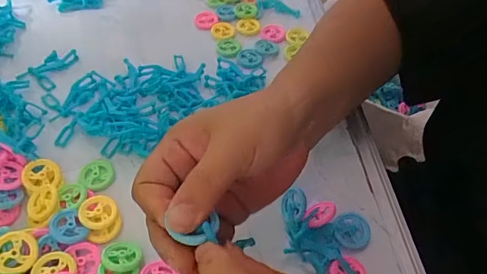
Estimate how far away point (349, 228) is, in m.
0.311
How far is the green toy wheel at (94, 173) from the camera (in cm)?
34.7
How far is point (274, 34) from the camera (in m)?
0.480
